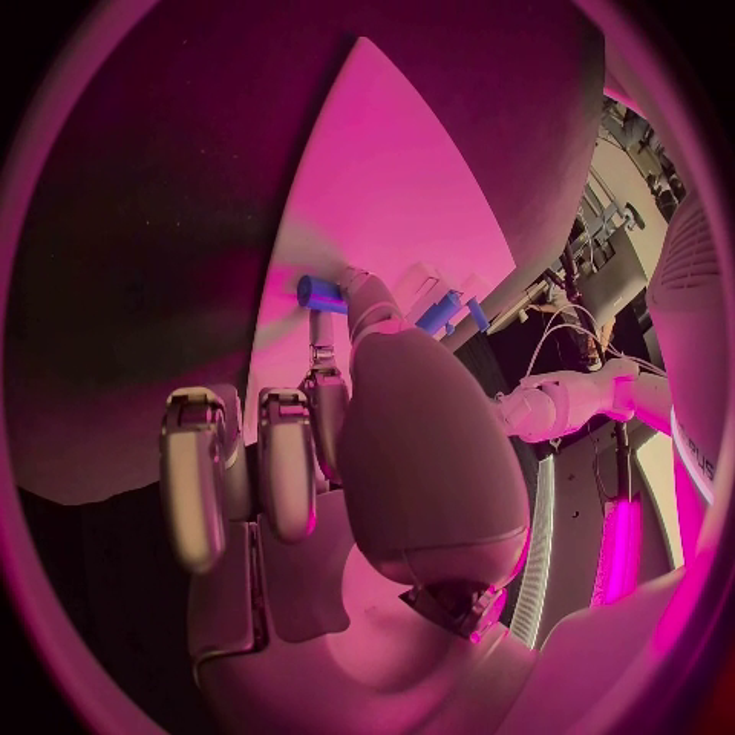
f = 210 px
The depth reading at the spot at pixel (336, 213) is 8.4 centimetres.
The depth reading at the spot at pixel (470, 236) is 15.0 centimetres.
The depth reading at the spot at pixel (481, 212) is 12.9 centimetres.
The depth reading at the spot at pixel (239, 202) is 6.1 centimetres.
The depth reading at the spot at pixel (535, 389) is 32.0 centimetres.
